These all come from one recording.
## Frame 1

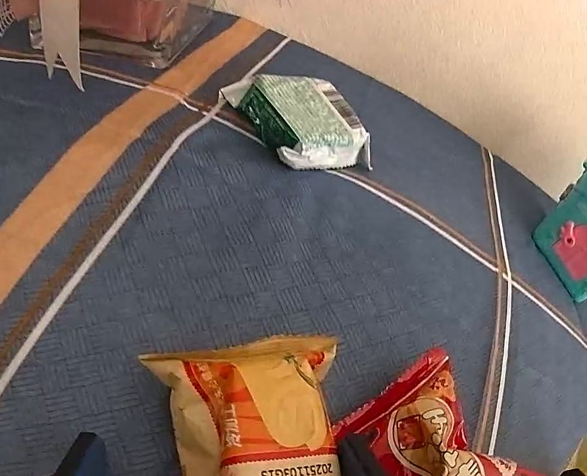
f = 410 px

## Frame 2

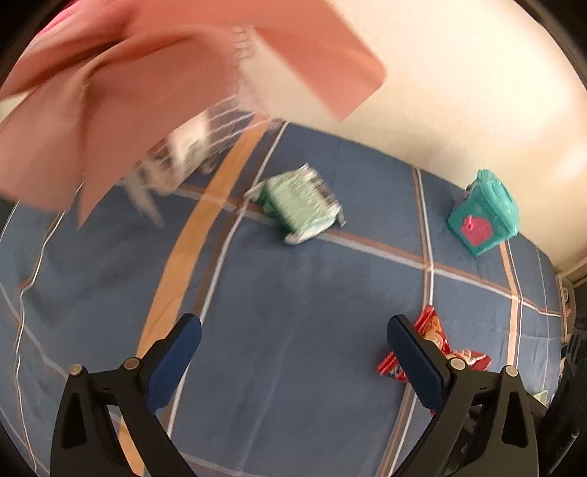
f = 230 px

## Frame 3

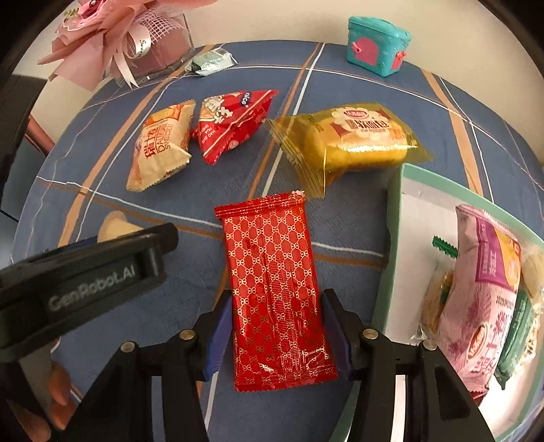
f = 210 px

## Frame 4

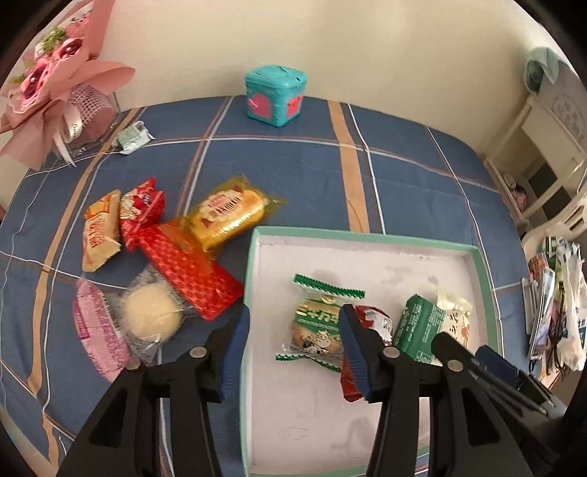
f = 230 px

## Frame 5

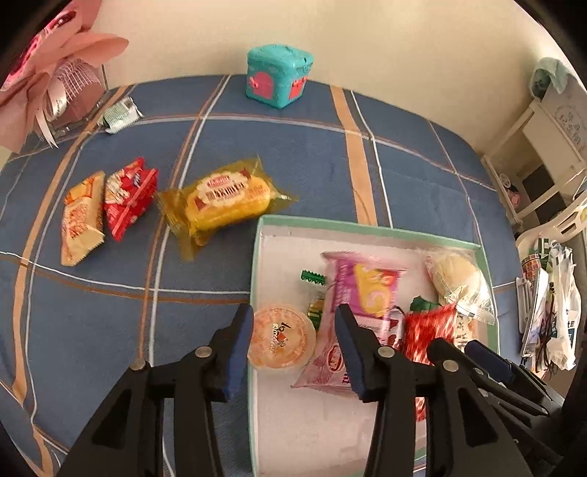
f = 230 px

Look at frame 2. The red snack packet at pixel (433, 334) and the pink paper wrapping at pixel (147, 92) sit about 25.2 cm from each other.
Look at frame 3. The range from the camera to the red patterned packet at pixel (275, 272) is 11.6 cm.
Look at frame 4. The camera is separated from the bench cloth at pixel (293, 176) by 27.0 cm.
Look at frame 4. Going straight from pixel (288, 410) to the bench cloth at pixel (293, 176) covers 25.7 cm.
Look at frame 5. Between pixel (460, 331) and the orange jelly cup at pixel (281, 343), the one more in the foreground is the orange jelly cup at pixel (281, 343).
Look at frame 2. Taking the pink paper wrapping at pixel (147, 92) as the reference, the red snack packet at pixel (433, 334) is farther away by 8.9 cm.
